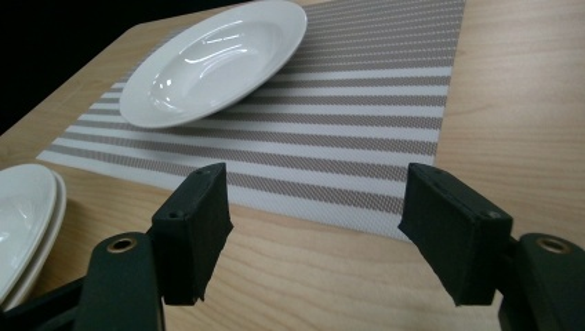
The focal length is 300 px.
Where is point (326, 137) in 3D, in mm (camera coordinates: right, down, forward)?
(26, -21, 228)

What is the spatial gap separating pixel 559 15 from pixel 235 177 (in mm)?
272

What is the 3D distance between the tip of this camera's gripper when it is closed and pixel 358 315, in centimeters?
7.8

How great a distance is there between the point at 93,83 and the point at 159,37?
0.439 ft

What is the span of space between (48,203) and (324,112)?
0.216 m

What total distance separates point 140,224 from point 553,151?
0.280 metres

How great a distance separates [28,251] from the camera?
0.615ft

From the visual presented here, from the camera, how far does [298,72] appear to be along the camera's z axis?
298 millimetres

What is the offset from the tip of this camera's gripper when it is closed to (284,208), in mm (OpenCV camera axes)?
(-13, 23, 87)

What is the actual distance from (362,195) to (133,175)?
0.217 m

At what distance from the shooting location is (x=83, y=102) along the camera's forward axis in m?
0.447

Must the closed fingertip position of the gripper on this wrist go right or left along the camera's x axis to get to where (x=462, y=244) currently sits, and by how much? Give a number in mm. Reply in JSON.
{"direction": "right", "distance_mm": 31}

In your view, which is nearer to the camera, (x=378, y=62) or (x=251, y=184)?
(x=251, y=184)

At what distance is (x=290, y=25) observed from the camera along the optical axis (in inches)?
11.51

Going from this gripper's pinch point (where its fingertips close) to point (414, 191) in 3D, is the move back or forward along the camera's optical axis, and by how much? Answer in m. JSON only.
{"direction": "back", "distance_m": 0.022}

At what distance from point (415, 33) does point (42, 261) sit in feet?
1.111

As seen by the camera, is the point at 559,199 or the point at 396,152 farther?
the point at 396,152

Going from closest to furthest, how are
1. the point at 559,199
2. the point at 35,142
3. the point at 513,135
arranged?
the point at 559,199 → the point at 513,135 → the point at 35,142

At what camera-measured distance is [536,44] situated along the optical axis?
0.213 meters

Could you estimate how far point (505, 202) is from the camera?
0.506 ft

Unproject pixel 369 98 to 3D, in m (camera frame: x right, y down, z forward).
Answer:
(0.061, -0.053, 0.239)

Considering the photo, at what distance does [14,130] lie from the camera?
0.474 meters

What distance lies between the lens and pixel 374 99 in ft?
0.774

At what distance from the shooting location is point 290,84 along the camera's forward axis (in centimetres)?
28.9

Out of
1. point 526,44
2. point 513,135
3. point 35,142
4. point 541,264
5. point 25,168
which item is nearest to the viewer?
point 541,264

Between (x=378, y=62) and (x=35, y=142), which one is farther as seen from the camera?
(x=35, y=142)

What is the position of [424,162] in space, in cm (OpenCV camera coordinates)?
(8.2, -0.2, 18.5)
